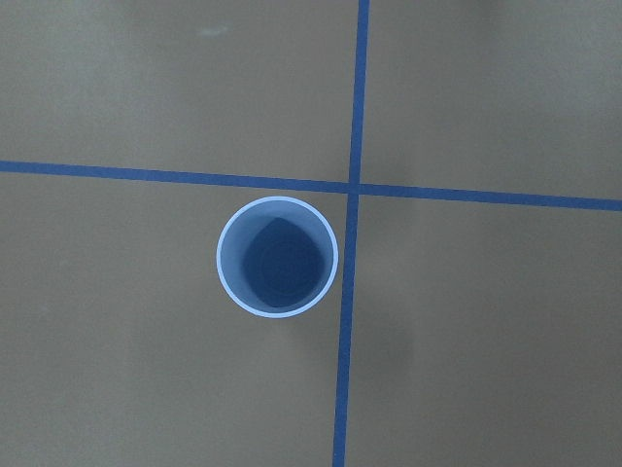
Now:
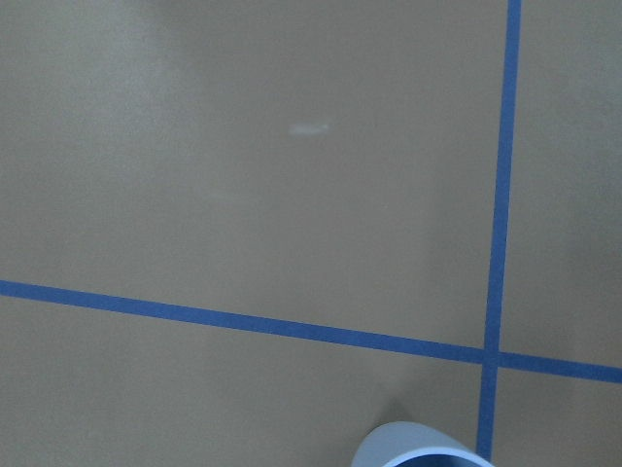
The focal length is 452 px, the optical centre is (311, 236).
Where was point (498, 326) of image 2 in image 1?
[358, 166]
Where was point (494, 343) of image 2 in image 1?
[355, 178]
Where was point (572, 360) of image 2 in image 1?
[413, 186]
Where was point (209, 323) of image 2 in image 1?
[145, 179]
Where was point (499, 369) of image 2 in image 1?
[359, 196]
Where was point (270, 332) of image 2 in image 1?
[191, 182]
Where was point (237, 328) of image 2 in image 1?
[167, 181]
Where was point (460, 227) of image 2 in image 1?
[329, 96]
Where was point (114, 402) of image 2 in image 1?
[79, 239]
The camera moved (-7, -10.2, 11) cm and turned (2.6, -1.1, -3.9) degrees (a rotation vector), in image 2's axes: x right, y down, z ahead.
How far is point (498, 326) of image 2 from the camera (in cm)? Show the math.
Match in image 1: (358, 166)
Lens distortion: small
Corrected for the turn = (358, 166) rotated by (-2.6, 1.1, 3.9) degrees = (370, 190)
Parallax in y = 190 - 326 = -136 px
Pixels from centre = 190 - 236 = -46 px
Depth = (focal length * move down - pixels from centre * move ahead) / parallax = (452 * (-10.2) - (-46) * 11) / (-136) = (-4610.4 - (-506)) / (-136) = -4104.4 / (-136) = 30.2 cm
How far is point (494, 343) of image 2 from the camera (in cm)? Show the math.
Match in image 1: (355, 178)
Lens distortion: small
Corrected for the turn = (355, 178) rotated by (-2.6, 1.1, 3.9) degrees = (367, 202)
Parallax in y = 202 - 343 = -141 px
Pixels from centre = 202 - 236 = -34 px
Depth = (focal length * move down - pixels from centre * move ahead) / parallax = (452 * (-10.2) - (-34) * 11) / (-141) = (-4610.4 - (-374)) / (-141) = -4236.4 / (-141) = 30.0 cm
